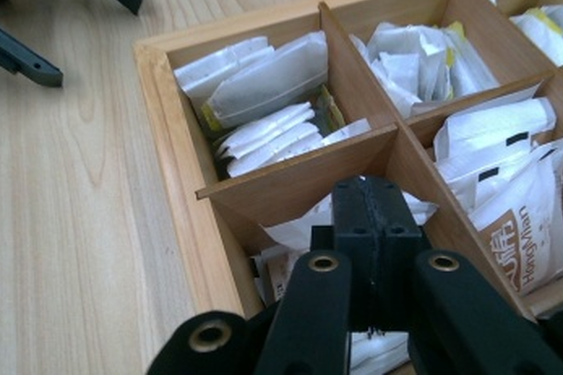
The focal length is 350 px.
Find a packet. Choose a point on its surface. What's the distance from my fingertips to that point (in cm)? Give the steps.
Where the fingertips would meet: at (361, 207), depth ≈ 11.2 cm
Packet: at (278, 80), depth ≈ 15.2 cm
Ahead = object depth - fingertip depth = 15.2 - 11.2 = 4.0 cm
Right of the fingertips ≈ -3.3 cm
Down from the fingertips ≈ -5.2 cm
Total distance = √(ahead² + right² + down²) = √(4.0² + (-3.3)² + (-5.2)²) = 7.3 cm
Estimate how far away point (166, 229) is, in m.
0.182
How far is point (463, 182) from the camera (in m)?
0.126
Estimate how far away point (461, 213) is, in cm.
10.7
